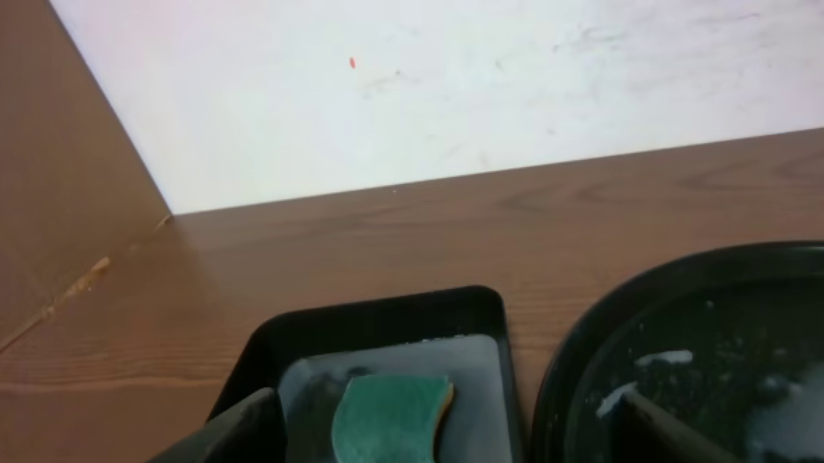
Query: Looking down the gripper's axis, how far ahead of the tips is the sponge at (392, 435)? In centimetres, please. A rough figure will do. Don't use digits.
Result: Eleven centimetres
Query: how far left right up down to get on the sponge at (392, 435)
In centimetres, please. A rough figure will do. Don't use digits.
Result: Left: three centimetres and down: thirteen centimetres
